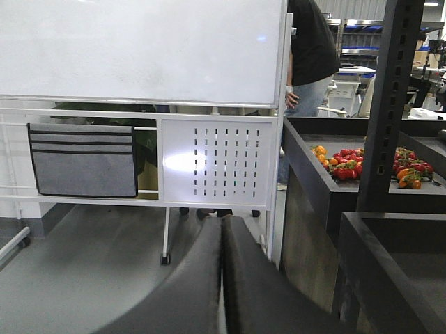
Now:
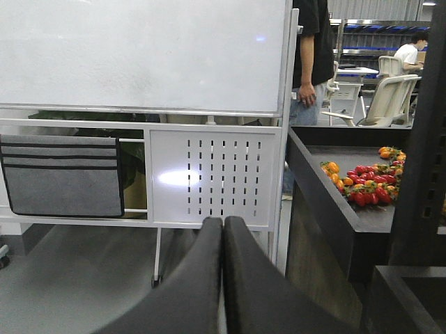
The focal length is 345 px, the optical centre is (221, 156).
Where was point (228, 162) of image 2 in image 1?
[230, 148]
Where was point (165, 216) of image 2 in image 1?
[174, 197]
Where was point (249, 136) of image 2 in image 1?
[249, 124]
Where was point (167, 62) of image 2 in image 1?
[177, 59]
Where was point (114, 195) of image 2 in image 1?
[129, 178]
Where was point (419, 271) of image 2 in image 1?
[376, 215]
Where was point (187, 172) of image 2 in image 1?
[194, 158]
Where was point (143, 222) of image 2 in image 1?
[155, 202]
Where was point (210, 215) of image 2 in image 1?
[213, 196]
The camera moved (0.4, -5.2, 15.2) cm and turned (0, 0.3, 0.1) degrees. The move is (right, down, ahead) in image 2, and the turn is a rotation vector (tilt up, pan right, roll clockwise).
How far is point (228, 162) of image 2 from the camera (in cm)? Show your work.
Match in image 1: (230, 148)
Lens distortion: small
Without the rotation = (230, 148) rotated by (0, -0.3, -0.1) degrees = (228, 148)
Shift in y = 148 − 162 = -14 px
Pixels from centre = 148 − 156 = -8 px
Depth = (focal length × move down − pixels from centre × move ahead) / shift = (345 × (-5.2) − (-8) × 15.2) / (-14) = (-1794 − (-121.6)) / (-14) = -1672.4 / (-14) = 119.5 cm
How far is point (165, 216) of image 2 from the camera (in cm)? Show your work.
Match in image 1: (174, 197)
Lens distortion: small
Without the rotation = (174, 197) rotated by (0, -0.3, -0.1) degrees = (172, 197)
Shift in y = 197 − 216 = -19 px
Pixels from centre = 197 − 156 = 41 px
Depth = (focal length × move down − pixels from centre × move ahead) / shift = (345 × (-5.2) − 41 × 15.2) / (-19) = (-1794 − 623.2) / (-19) = -2417.2 / (-19) = 127.2 cm
